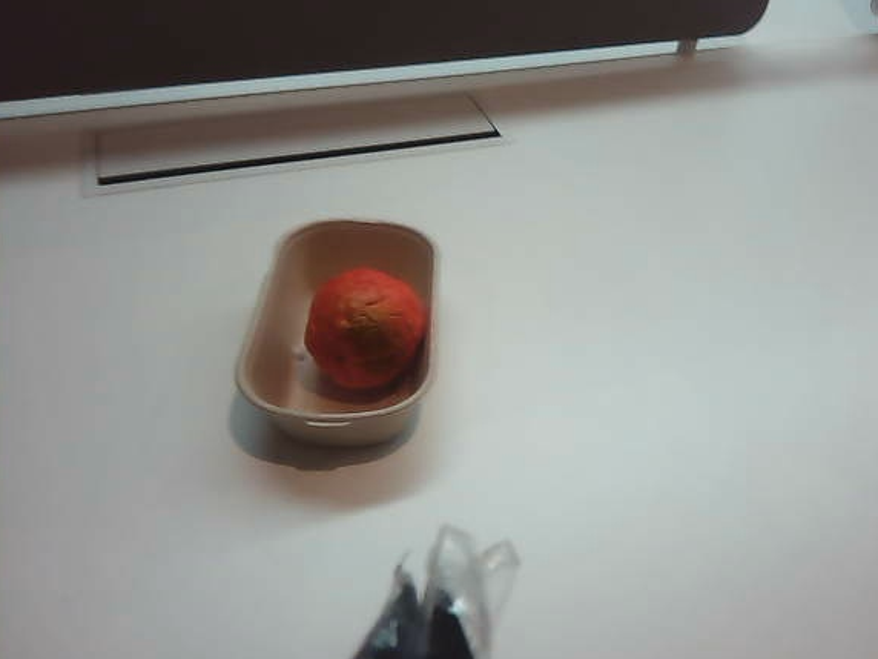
[INFO] sideways move to the lunchbox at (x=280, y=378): left 13 centimetres
[INFO] tool tip to the lunchbox along axis: 31 centimetres
